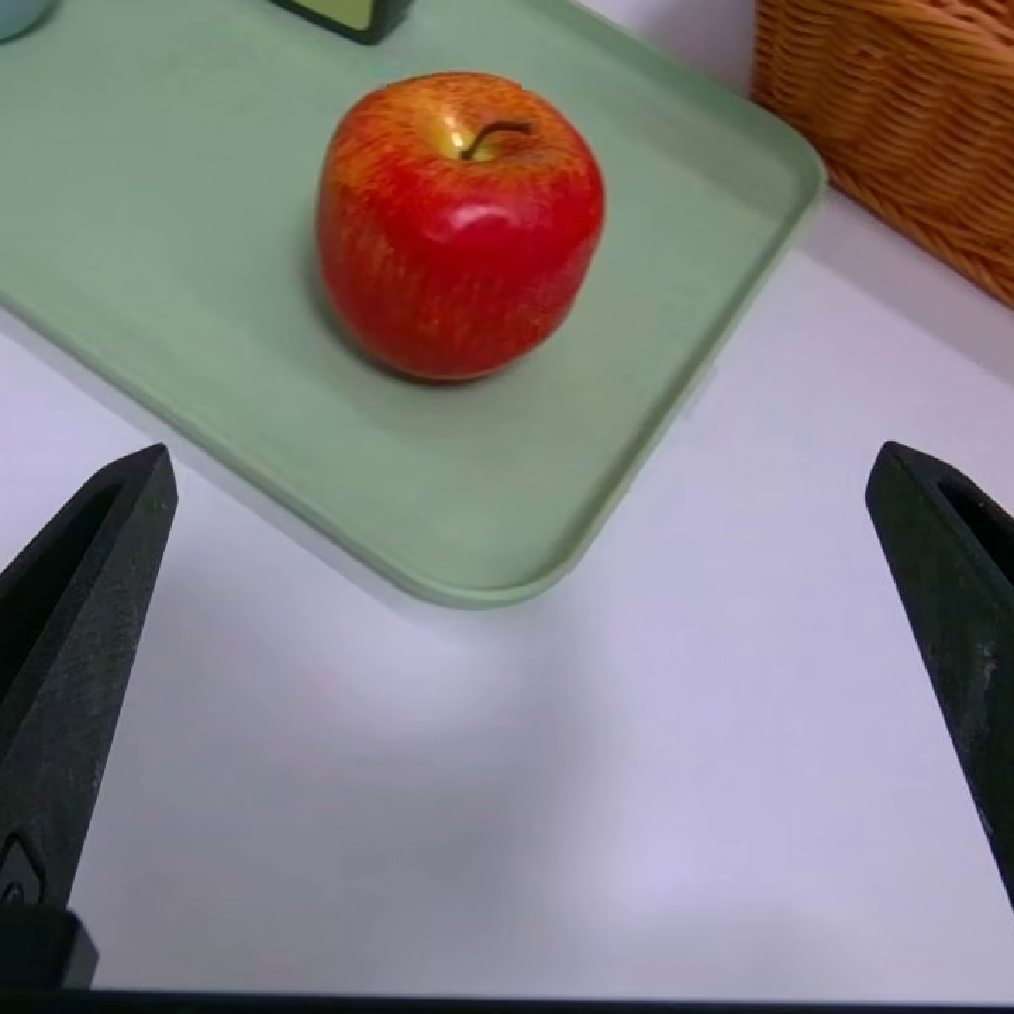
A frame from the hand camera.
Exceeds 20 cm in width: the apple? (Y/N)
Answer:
N
